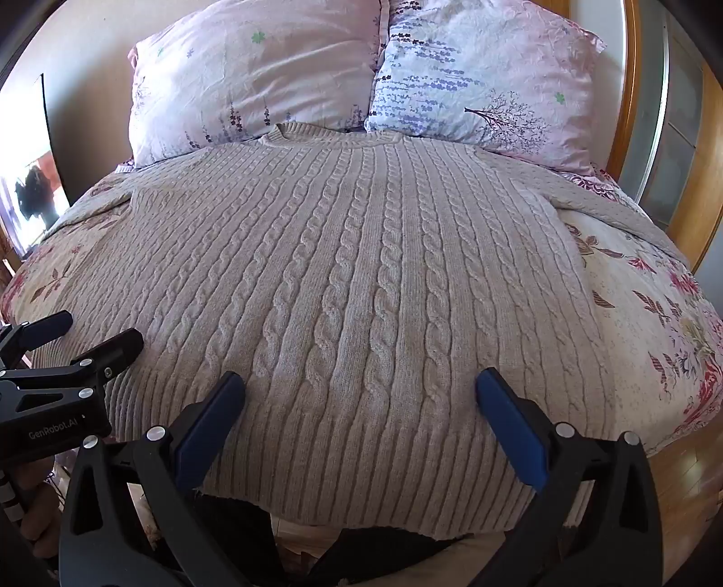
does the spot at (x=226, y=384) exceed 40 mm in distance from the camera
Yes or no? Yes.
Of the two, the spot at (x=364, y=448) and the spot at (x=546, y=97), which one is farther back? The spot at (x=546, y=97).
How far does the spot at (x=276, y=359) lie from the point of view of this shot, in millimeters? 117 mm.
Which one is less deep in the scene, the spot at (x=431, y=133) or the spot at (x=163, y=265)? The spot at (x=163, y=265).
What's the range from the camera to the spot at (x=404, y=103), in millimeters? 349 mm.
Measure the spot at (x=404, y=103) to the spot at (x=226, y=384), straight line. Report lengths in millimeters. 428 mm.
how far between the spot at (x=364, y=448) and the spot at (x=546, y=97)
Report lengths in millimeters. 506 mm.
